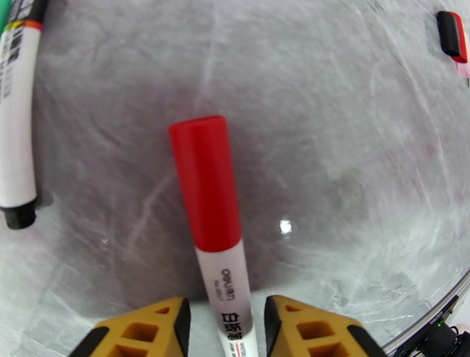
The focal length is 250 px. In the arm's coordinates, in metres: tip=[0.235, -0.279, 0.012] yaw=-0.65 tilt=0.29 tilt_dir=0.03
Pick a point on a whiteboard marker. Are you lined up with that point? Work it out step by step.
Whiteboard marker: at (232, 308)
Where the gripper would land: (236, 306)
Error right in the picture ≈ -0.004 m
Error up in the picture ≈ 0.008 m
Picture right, in the arm's axes = (cos(yaw), sin(yaw)) = (cos(-0.65), sin(-0.65)) = (0.796, -0.605)
Picture up, in the arm's axes = (-sin(yaw), cos(yaw)) = (0.605, 0.796)
Move = error right * picture right + error up * picture up = -0.004 * (0.796, -0.605) + 0.008 * (0.605, 0.796) = (0.002, 0.009) m
Target = tip + move = (0.235, -0.279) + (0.002, 0.009) = (0.237, -0.270) m
Length of the move = sqrt(0.002^2 + 0.009^2) = 0.009 m
Lined up (within 0.02 m)? 0.009 < 0.02, so yes
